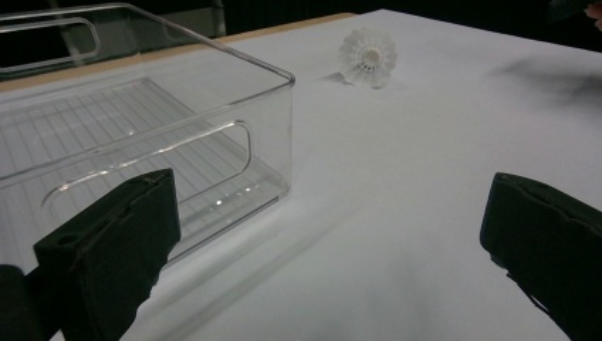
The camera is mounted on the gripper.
checking depth order, the shuttlecock or the bin nearer the camera?
the bin
I need the width of the shuttlecock. A rough figure will do.
about 6 centimetres
